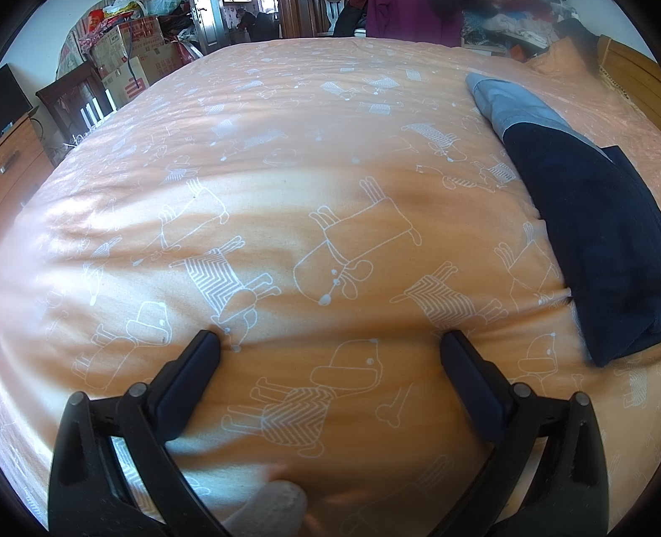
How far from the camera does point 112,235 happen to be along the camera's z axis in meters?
0.128

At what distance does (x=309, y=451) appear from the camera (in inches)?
2.87

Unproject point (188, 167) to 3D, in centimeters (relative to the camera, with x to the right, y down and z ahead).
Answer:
(-10.7, -7.7, 16.3)

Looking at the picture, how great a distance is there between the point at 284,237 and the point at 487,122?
26.0 centimetres

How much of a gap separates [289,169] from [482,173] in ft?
0.429

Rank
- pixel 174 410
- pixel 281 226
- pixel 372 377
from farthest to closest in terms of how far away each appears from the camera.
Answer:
pixel 281 226, pixel 372 377, pixel 174 410

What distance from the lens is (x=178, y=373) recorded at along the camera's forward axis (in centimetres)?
7.1

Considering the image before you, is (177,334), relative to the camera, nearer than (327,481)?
No

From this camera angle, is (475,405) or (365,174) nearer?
(475,405)

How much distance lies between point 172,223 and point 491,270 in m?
0.173

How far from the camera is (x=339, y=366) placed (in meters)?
0.091

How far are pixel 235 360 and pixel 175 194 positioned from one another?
0.381 ft

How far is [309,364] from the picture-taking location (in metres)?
0.092

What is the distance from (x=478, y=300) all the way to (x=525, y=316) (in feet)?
0.091

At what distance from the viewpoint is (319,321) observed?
97mm

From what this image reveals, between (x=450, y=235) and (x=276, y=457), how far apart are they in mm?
121

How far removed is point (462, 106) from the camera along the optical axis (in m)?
0.227

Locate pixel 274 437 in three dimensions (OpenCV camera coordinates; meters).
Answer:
(-0.020, 0.060, 0.076)

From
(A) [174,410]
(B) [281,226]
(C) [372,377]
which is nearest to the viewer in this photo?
(A) [174,410]

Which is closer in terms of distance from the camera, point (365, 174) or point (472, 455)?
point (472, 455)

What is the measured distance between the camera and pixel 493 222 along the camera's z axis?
121 millimetres

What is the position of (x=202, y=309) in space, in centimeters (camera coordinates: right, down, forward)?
(-5.5, 1.7, 10.1)

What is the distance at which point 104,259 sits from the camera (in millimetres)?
116
